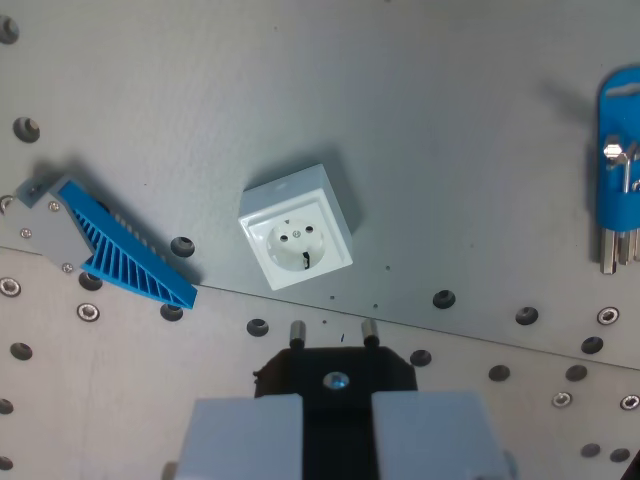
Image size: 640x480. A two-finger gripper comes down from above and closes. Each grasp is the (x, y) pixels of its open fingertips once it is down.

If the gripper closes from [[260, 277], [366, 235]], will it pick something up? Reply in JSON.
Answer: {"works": true}

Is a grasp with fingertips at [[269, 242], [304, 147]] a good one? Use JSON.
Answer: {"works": false, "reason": "finger_hits_object"}

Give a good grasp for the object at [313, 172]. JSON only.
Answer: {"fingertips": [[244, 242], [352, 204]]}

